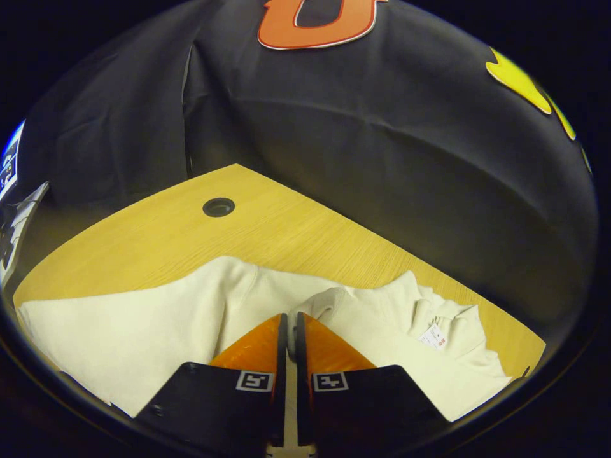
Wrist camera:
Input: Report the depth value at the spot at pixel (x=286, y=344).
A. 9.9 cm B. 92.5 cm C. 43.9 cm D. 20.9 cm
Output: A. 9.9 cm
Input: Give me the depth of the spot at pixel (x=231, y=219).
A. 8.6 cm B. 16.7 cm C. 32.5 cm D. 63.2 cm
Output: C. 32.5 cm
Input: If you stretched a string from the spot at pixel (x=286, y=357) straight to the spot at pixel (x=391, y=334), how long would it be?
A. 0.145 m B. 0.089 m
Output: A. 0.145 m
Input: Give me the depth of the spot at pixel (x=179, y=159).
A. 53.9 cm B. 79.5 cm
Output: A. 53.9 cm
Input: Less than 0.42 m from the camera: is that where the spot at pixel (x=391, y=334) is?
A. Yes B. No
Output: A. Yes
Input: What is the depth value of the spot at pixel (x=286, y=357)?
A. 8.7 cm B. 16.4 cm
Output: A. 8.7 cm
